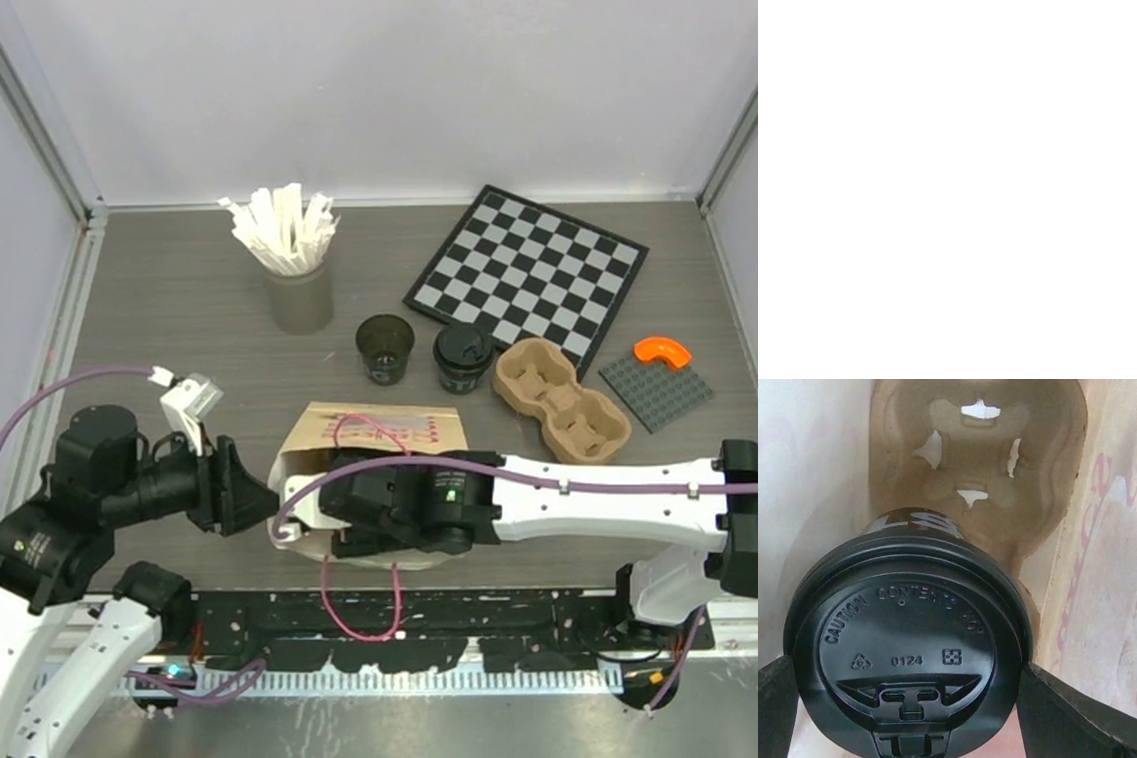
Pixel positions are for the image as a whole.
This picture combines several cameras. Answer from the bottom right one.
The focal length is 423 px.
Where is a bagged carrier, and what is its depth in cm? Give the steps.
Pixel: (976, 458)
Endpoints: (869, 477), (1075, 477)
Size in the image = 1075 - 869 = 206 px
True size ≈ 10.2 cm
Distance = focal length · true size / size in the image = 423 · 10.2 / 206 = 20.9 cm
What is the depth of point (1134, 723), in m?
0.087
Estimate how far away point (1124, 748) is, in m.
0.073
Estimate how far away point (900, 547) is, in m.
0.129
